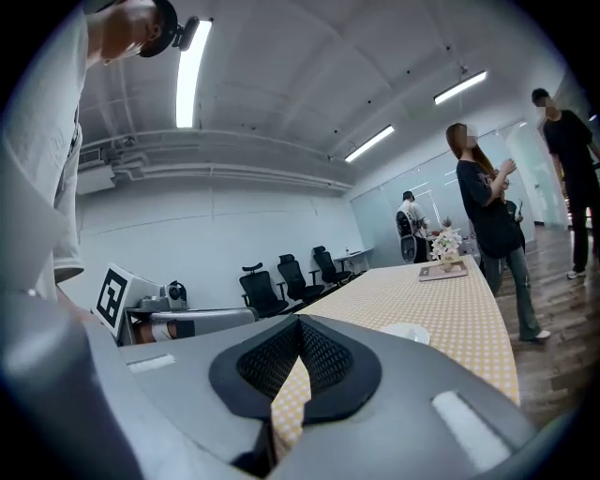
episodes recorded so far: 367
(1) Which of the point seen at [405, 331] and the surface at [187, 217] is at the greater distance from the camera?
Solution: The surface at [187, 217].
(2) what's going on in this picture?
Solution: a fisheye view from a gripper shows an office-like room with a long table covered in a checked cloth, some empty chairs by the wall and several people standing around.
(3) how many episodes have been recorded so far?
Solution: 367 episodes have been recorded so far.
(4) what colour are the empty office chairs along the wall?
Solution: black
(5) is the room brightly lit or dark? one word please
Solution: bright
